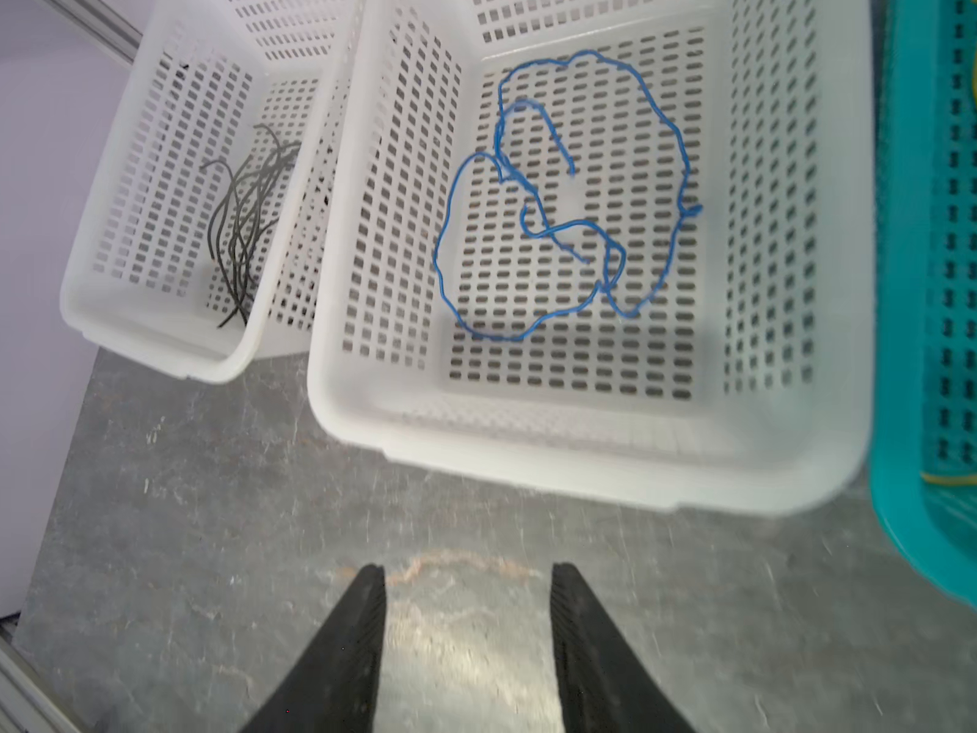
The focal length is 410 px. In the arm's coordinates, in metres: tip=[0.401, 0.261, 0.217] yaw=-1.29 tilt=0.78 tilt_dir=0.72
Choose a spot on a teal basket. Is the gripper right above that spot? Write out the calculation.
Teal basket: at (943, 344)
Spot straight below the gripper: (579, 496)
Offset right in the picture: about 0.195 m
Offset up in the picture: about 0.078 m
Picture right, in the arm's axes = (cos(yaw), sin(yaw)) = (cos(-1.29), sin(-1.29)) = (0.277, -0.961)
Picture up, in the arm's axes = (-sin(yaw), cos(yaw)) = (0.961, 0.277)
Move = offset right * picture right + offset up * picture up = 0.195 * (0.277, -0.961) + 0.078 * (0.961, 0.277) = (0.129, -0.166) m
New position = tip + move = (0.401, 0.261) + (0.129, -0.166) = (0.530, 0.095) m
Length of the move = sqrt(0.129^2 + (-0.166)^2) = 0.210 m
Lined up (within 0.02 m)? 0.210 >= 0.02, so no
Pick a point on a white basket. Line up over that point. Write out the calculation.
White basket: at (706, 403)
Spot straight below the gripper: (579, 496)
Offset right in the picture: about 0.080 m
Offset up in the picture: about 0.054 m
Picture right, in the arm's axes = (cos(yaw), sin(yaw)) = (cos(-1.29), sin(-1.29)) = (0.277, -0.961)
Picture up, in the arm's axes = (-sin(yaw), cos(yaw)) = (0.961, 0.277)
Move = offset right * picture right + offset up * picture up = 0.080 * (0.277, -0.961) + 0.054 * (0.961, 0.277) = (0.074, -0.062) m
New position = tip + move = (0.401, 0.261) + (0.074, -0.062) = (0.475, 0.199) m
Length of the move = sqrt(0.074^2 + (-0.062)^2) = 0.097 m
Already lined up (within 0.02 m)? 0.097 >= 0.02, so no
